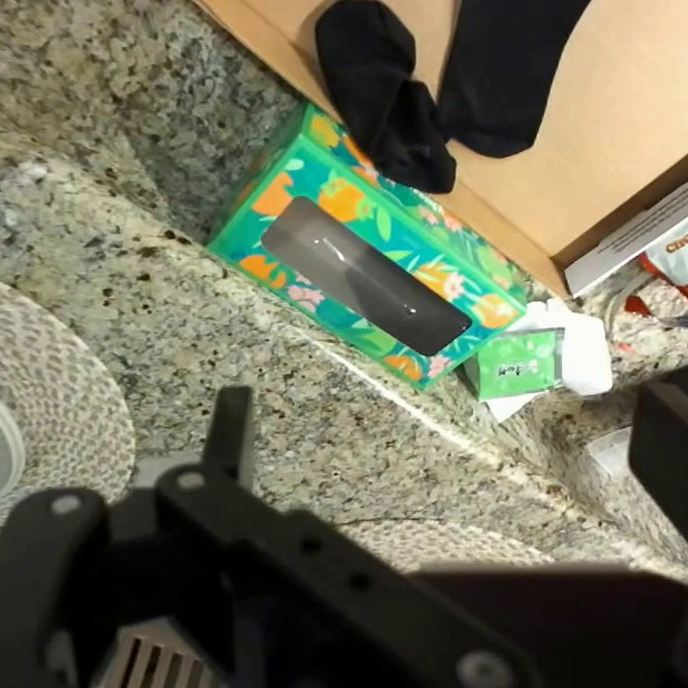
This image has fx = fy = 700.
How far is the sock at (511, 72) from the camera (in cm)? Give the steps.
Real size ≈ 7.5 cm
Endpoints: (448, 58), (551, 81)
Apparent size = √((551 - 448)² + (81 - 58)²) = 106 px
Distance from the camera = focal length · real size / apparent size = 700 · 7.5 / 106 = 49.5 cm
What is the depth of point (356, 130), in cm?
50.8
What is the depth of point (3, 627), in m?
0.08
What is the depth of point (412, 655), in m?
0.07
